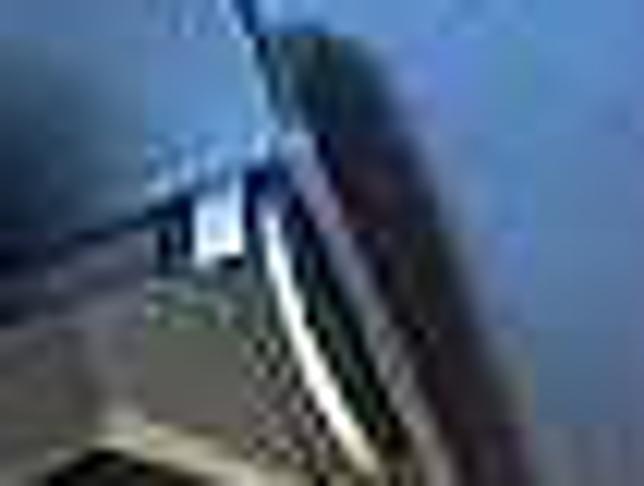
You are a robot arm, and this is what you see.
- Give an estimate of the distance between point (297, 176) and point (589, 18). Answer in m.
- Approximately 0.117 m
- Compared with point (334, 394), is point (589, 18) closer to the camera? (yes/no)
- No
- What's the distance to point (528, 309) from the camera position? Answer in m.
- Approximately 0.387 m
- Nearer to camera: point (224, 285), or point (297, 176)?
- Point (224, 285)
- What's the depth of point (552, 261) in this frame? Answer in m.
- Approximately 0.389 m
